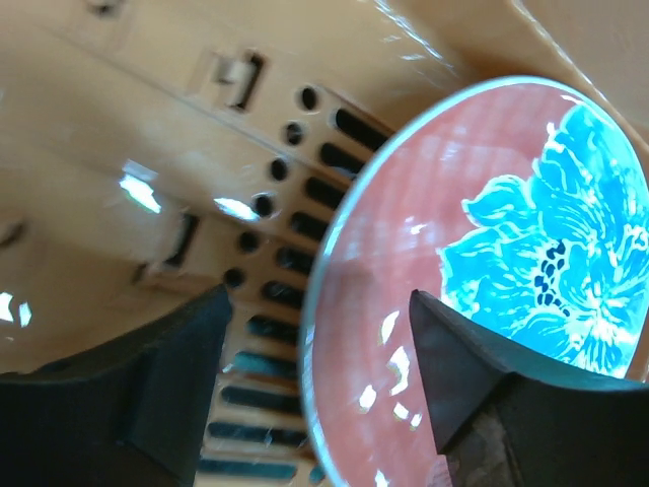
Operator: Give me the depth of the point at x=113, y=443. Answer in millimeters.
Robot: 68
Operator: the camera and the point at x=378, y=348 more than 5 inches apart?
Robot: Yes
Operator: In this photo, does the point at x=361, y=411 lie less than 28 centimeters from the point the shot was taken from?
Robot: Yes
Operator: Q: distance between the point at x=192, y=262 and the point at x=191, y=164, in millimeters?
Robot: 36
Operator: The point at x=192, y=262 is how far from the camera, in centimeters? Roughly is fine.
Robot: 15
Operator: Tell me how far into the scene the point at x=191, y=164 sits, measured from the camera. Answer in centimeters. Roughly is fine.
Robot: 14
